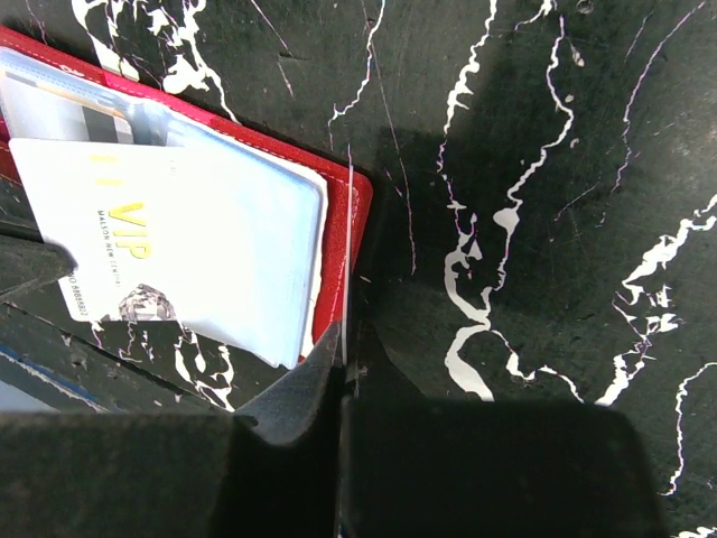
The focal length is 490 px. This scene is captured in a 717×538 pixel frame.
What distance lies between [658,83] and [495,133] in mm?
37

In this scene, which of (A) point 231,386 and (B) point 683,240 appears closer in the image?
(B) point 683,240

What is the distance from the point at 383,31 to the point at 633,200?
76 mm

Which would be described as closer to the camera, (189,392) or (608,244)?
(608,244)

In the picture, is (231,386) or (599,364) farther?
(231,386)

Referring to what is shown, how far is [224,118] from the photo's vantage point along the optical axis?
161 mm

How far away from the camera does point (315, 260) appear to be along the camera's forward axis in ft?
0.549

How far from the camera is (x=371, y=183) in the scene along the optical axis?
0.151m

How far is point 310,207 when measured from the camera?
0.502 ft

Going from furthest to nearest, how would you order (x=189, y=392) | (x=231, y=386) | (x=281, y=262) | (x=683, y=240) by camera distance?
(x=189, y=392)
(x=231, y=386)
(x=281, y=262)
(x=683, y=240)

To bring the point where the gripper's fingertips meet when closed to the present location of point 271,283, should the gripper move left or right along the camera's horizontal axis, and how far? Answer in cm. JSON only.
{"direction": "left", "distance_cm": 2.9}

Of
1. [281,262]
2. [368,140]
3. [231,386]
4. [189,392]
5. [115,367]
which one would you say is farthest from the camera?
[115,367]

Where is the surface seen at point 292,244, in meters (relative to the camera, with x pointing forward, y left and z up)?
(0.166, 0.022, 0.008)

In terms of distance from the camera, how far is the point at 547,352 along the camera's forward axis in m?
0.158

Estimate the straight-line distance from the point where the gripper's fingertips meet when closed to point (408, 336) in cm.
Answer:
4.0

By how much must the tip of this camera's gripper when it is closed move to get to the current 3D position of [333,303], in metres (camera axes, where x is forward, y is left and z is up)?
(0.029, 0.006, 0.007)

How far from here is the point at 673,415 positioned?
0.494 ft

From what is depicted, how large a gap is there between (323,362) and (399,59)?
0.260ft

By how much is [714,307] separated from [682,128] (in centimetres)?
5.1

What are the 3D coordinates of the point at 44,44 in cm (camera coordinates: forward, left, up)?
(17.7, 11.3, 8.0)

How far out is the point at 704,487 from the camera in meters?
0.161

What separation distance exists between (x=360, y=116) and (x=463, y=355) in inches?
3.61

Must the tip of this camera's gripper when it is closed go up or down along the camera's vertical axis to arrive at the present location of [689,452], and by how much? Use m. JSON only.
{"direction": "down", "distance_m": 0.042}

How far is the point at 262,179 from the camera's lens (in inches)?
6.14

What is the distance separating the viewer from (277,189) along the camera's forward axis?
155 mm

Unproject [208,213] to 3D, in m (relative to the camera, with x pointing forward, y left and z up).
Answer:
(0.175, 0.053, 0.020)

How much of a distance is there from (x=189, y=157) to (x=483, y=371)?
12.7 cm
